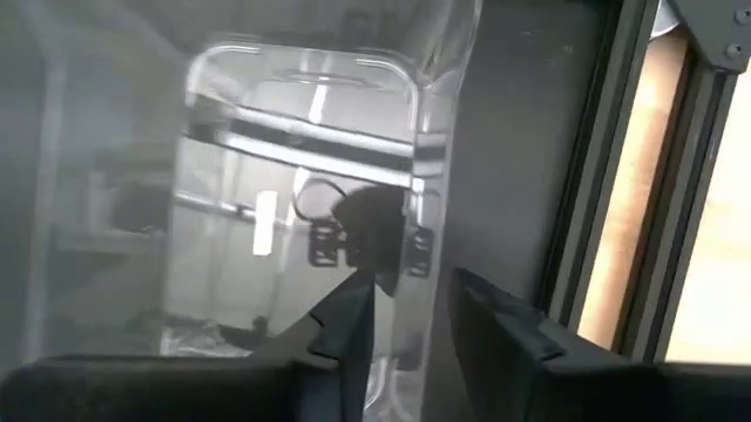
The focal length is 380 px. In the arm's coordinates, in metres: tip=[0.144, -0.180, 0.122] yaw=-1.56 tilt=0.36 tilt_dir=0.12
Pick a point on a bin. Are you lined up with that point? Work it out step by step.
Bin: pixel (293, 199)
Spot straight below the gripper: (403, 242)
Offset right in the image ≈ -0.069 m
Offset up in the image ≈ 0.026 m
Image right, in the arm's axes = (cos(yaw), sin(yaw)) = (cos(-1.56), sin(-1.56)) = (0.011, -1.000)
Image up, in the arm's axes = (-sin(yaw), cos(yaw)) = (1.000, 0.011)
Move = offset right × image right + offset up × image up = -0.069 × (0.011, -1.000) + 0.026 × (1.000, 0.011) = (0.025, 0.069) m
Goal = tip + move = (0.144, -0.180) + (0.025, 0.069) = (0.169, -0.111) m
Distance to move = √(0.025² + 0.069²) = 0.073 m
Lined up (within 0.02 m)? 0.073 ≥ 0.02, so no
